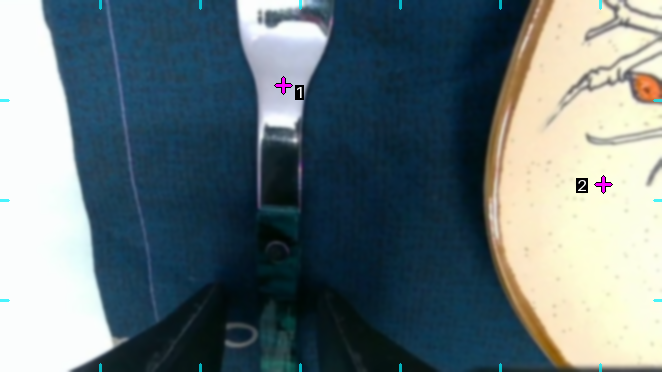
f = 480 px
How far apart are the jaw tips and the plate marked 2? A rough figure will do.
approx. 9 cm
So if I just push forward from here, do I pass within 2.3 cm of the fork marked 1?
no
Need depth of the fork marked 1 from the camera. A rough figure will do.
approx. 12 cm
